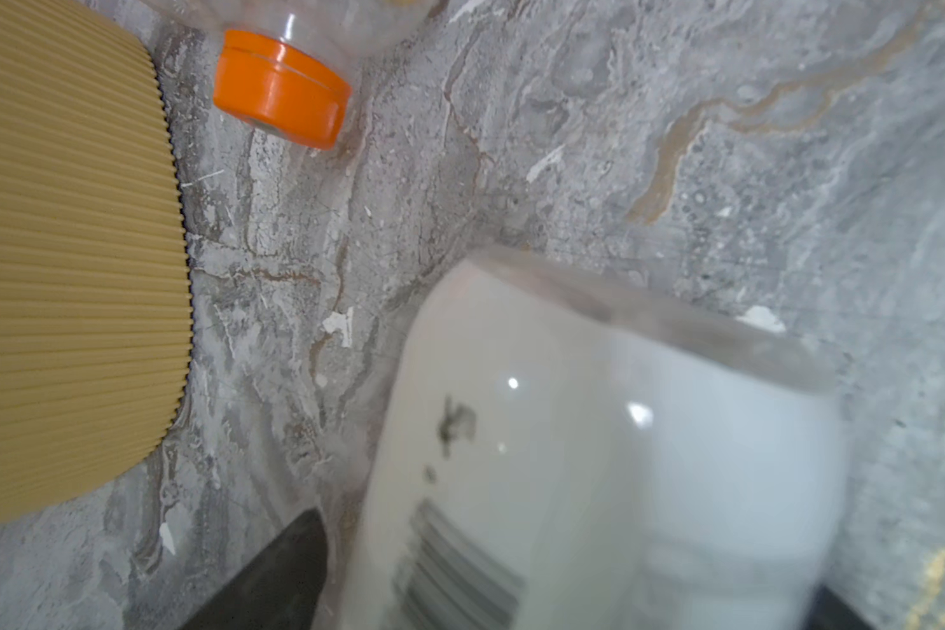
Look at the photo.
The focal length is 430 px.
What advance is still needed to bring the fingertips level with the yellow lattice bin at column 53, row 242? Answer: 63 millimetres
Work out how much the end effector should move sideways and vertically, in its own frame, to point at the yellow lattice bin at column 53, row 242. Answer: Left 146 millimetres, then up 38 millimetres
